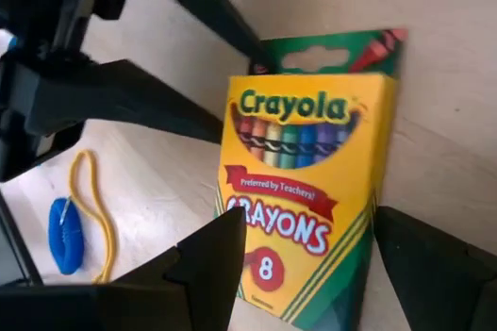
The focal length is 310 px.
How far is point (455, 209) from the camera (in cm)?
9.8
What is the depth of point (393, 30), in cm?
10.7
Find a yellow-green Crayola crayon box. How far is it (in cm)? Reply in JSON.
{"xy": [302, 190], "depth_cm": 11.6}
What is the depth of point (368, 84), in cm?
10.2
